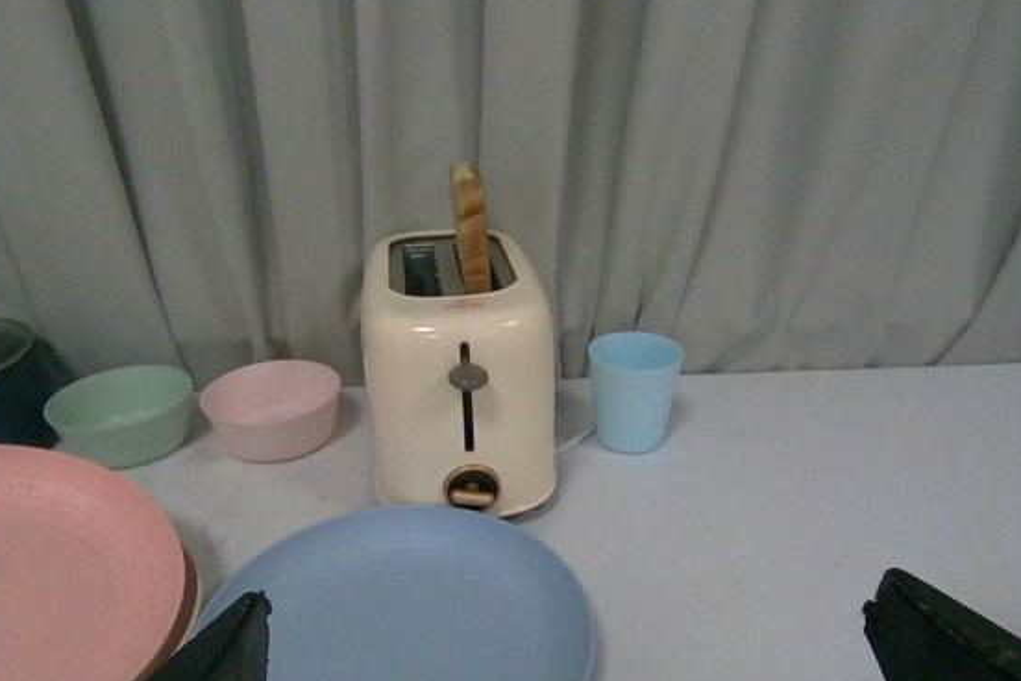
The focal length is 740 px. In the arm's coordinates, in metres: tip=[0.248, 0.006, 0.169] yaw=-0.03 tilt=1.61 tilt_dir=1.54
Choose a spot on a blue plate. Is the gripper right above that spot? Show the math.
Blue plate: pixel (407, 654)
Where the gripper would land: below the picture
Gap right in the picture ≈ -0.058 m
Gap up in the picture ≈ 0.243 m
Picture right, in the arm's axes = (cos(yaw), sin(yaw)) = (cos(-0.03), sin(-0.03)) = (1.000, -0.030)
Picture up, in the arm's axes = (-sin(yaw), cos(yaw)) = (0.030, 1.000)
Move = gap right × picture right + gap up × picture up = -0.058 × (1.000, -0.030) + 0.243 × (0.030, 1.000) = (-0.051, 0.245) m
New position = tip + move = (0.248, 0.006) + (-0.051, 0.245) = (0.197, 0.251) m
Length of the move = √((-0.051)² + 0.245²) = 0.250 m
Lined up (within 0.02 m)? 0.250 ≥ 0.02, so no
